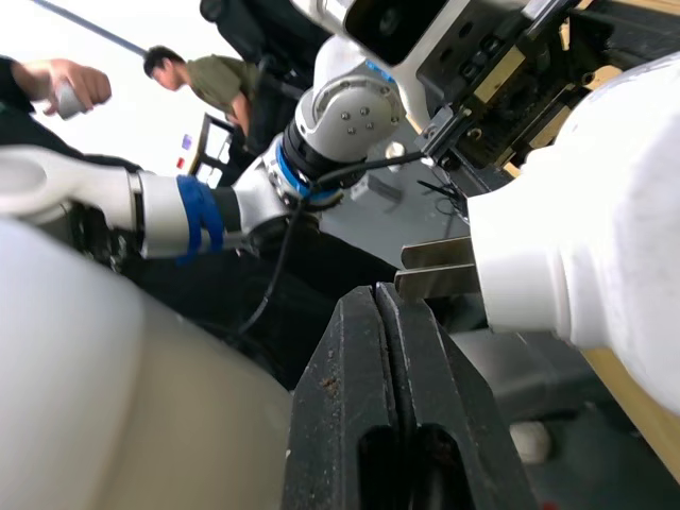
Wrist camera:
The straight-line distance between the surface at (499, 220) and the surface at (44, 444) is 18.7 centimeters.
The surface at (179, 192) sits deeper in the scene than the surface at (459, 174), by 16.1 centimeters.
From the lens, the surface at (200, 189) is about 32.9 centimeters away.
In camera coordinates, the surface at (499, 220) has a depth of 7.6 centimeters.
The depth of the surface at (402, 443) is 6.1 centimeters.
